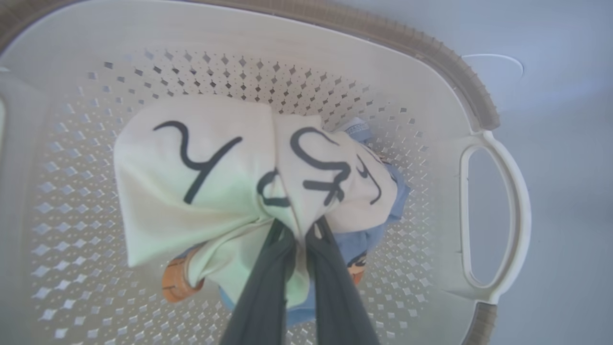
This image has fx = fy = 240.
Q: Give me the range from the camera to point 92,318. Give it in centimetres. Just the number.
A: 16.0
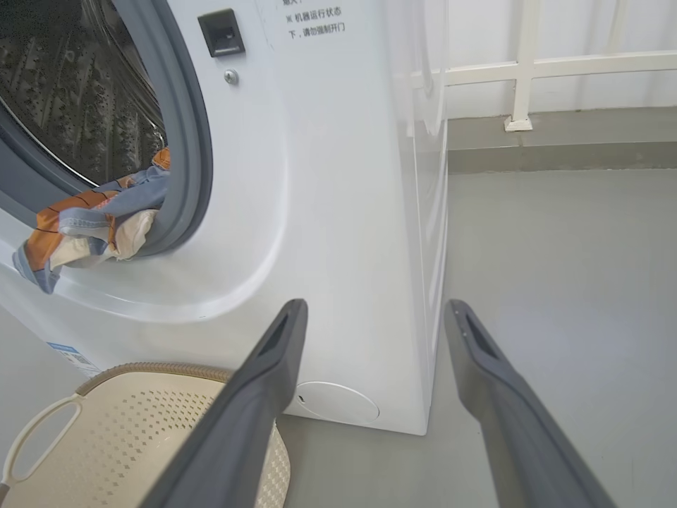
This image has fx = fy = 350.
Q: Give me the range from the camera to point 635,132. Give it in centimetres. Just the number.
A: 76.5
